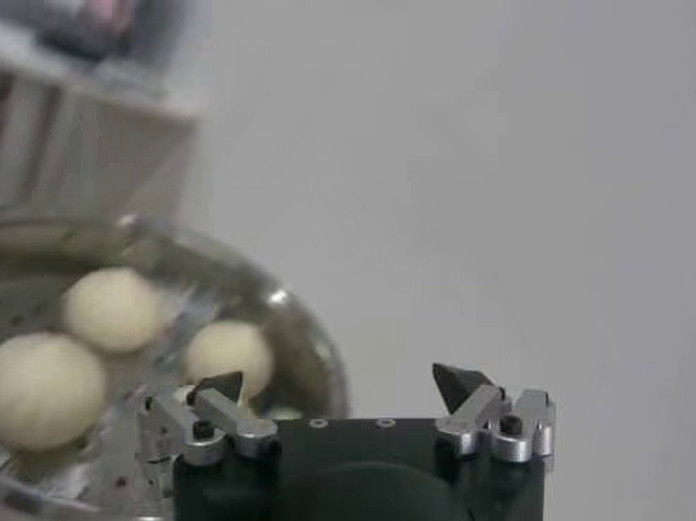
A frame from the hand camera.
Who's closer to the camera, the baozi at pixel [37, 390] or the spot at pixel [340, 215]? -> The baozi at pixel [37, 390]
From where the camera stands, is the spot at pixel [118, 432] or the spot at pixel [622, 115] closer? -> The spot at pixel [118, 432]
Estimate depth: the spot at pixel [105, 446]. [cm] -> Roughly 28.7 cm
Can you tell how far the spot at pixel [194, 104] is from the camera (cm)? -> Roughly 94.7 cm
